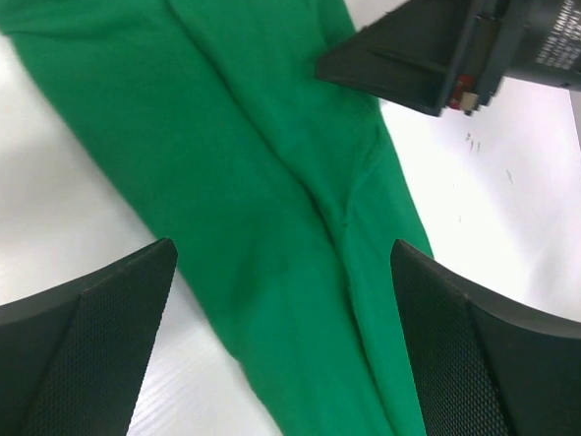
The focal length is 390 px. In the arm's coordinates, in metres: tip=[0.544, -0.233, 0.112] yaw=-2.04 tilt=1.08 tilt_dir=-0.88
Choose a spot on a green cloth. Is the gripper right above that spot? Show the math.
Green cloth: pixel (174, 66)
Going straight down, the gripper lands at: (195, 240)
Gap right in the image: about -0.016 m
Gap up in the image: about 0.095 m
Image right, in the arm's axes = (cos(yaw), sin(yaw)) = (cos(-2.04), sin(-2.04)) = (-0.452, -0.892)
Image up, in the arm's axes = (-sin(yaw), cos(yaw)) = (0.892, -0.452)
Move = gap right * image right + gap up * image up = -0.016 * (-0.452, -0.892) + 0.095 * (0.892, -0.452) = (0.092, -0.029) m
Goal = tip + move = (0.544, -0.233) + (0.092, -0.029) = (0.636, -0.262) m
Distance to move = sqrt(0.092^2 + (-0.029)^2) = 0.096 m
Lined up (within 0.02 m)? 0.096 >= 0.02, so no
